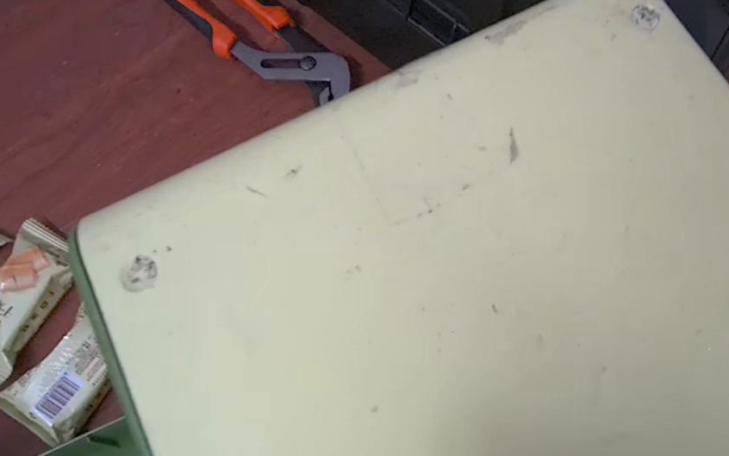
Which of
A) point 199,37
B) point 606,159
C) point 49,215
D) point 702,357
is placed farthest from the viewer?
point 199,37

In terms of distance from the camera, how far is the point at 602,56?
0.594 feet

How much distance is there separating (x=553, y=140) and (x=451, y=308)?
2.32 inches

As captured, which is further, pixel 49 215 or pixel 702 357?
pixel 49 215

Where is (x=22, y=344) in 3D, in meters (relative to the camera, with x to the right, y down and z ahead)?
(-0.204, 0.070, 0.413)

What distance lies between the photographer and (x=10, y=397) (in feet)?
1.282

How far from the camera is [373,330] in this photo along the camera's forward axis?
0.518 ft

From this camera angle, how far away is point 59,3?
1.750 ft

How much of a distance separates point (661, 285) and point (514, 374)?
0.159ft

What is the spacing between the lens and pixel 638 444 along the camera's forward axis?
5.31 inches

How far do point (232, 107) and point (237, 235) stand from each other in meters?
0.313

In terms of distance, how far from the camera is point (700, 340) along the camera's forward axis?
5.58 inches

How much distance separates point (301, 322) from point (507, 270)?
0.189ft

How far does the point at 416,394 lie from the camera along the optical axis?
14.9cm

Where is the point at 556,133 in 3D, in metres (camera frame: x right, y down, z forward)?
(0.060, -0.027, 0.172)

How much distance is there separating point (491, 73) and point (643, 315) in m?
0.085

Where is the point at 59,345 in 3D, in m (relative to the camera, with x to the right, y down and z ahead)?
(-0.175, 0.067, 0.393)

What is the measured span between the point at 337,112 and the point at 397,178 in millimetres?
29

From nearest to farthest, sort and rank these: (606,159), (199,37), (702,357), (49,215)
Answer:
1. (702,357)
2. (606,159)
3. (49,215)
4. (199,37)

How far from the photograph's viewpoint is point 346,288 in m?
0.164

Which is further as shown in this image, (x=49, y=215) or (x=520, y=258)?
(x=49, y=215)

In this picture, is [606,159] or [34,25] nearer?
[606,159]

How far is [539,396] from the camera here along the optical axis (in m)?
0.144
